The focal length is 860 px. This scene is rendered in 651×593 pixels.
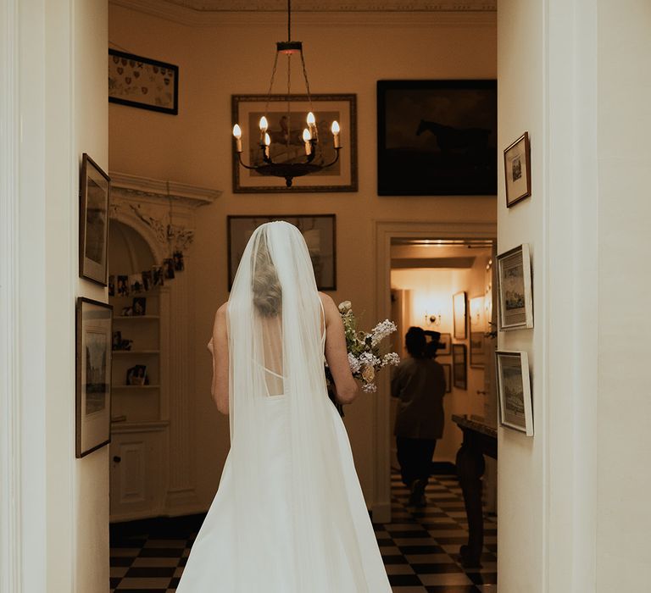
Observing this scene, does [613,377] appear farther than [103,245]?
No

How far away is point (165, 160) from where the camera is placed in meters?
8.69

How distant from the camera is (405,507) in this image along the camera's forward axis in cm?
990

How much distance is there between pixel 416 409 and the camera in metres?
9.96

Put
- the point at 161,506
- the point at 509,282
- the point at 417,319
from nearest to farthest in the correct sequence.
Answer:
1. the point at 509,282
2. the point at 161,506
3. the point at 417,319

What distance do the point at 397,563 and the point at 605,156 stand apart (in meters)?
4.56

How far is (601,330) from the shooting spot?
3.60 meters

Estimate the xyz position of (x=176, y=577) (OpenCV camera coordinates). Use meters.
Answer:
(-1.16, 2.19, 6.71)

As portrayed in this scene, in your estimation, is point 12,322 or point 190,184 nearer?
point 12,322

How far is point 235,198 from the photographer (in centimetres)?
888

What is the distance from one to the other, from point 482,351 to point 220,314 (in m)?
8.20

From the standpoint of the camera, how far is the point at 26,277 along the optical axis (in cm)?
361

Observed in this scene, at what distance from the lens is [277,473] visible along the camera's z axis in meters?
4.02

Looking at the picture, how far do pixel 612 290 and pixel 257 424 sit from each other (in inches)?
66.1

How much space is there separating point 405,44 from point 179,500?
5202 mm

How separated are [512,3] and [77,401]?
2839mm

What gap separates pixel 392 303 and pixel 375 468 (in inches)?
232

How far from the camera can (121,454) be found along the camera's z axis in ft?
27.2

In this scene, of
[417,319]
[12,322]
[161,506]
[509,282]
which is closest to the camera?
[12,322]

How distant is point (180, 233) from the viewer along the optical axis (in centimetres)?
857

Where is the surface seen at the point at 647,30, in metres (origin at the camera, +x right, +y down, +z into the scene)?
(1.37, -1.13, 3.66)

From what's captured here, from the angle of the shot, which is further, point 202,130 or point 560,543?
point 202,130

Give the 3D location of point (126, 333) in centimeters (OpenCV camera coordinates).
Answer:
(-199, 37, 866)
